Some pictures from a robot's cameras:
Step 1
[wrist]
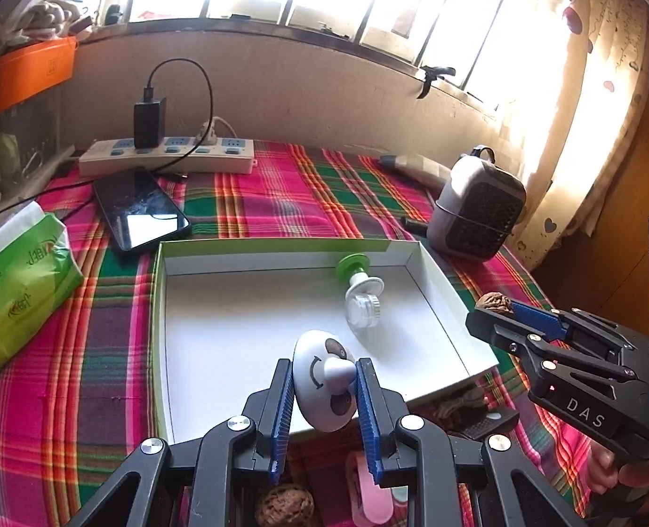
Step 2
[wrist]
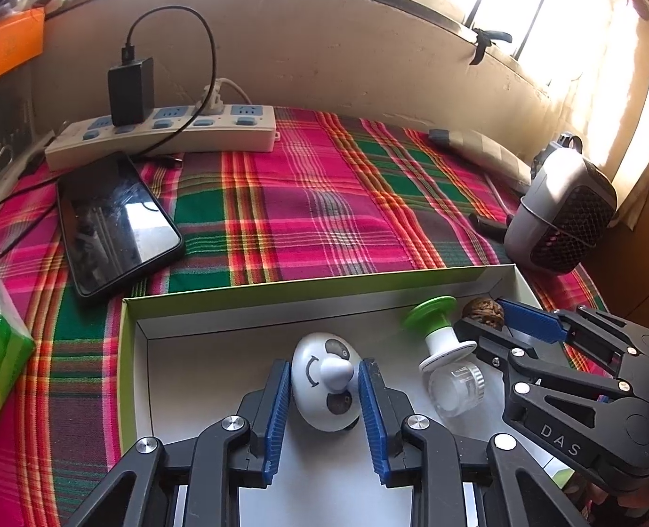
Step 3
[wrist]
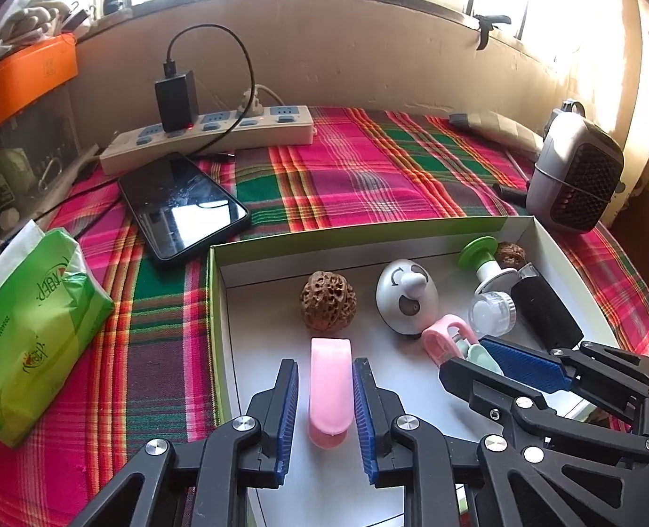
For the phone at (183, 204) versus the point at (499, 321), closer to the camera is the point at (499, 321).
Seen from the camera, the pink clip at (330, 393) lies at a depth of 10.6cm.
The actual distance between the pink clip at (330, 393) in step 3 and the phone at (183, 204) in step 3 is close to 18.0cm.
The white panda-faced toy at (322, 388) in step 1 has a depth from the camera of 10.4cm.
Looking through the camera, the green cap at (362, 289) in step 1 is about 22.7cm away.
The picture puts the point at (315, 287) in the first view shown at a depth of 24.6cm.
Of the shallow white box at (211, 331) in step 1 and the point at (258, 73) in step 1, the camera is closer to the shallow white box at (211, 331) in step 1.
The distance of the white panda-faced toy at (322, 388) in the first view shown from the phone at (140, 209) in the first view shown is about 25.7cm.
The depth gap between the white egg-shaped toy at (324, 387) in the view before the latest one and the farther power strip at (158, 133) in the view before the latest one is 11.0cm.
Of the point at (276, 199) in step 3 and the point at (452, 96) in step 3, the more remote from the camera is the point at (452, 96) in step 3.
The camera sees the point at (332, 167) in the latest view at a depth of 26.9cm.
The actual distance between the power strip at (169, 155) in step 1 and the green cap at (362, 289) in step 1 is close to 29.4cm.
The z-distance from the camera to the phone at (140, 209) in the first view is 24.8cm.
